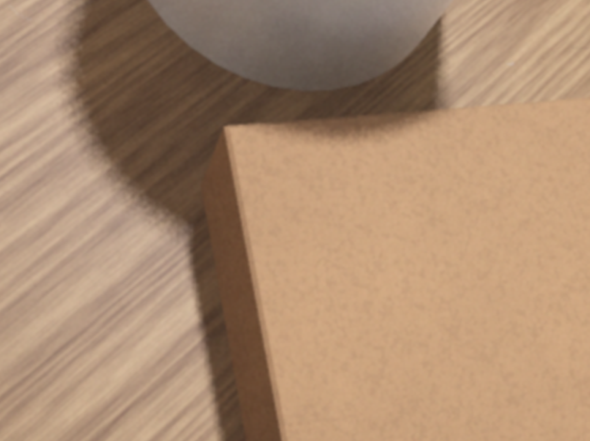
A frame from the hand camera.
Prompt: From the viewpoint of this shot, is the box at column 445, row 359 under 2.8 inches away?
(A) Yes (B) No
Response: (B) No

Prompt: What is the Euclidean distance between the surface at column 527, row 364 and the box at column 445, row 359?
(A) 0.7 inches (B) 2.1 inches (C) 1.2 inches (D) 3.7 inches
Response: (A) 0.7 inches

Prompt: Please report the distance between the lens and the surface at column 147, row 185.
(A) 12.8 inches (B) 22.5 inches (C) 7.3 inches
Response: (C) 7.3 inches

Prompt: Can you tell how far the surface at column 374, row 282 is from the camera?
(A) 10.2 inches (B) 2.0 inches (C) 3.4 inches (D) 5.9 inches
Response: (D) 5.9 inches

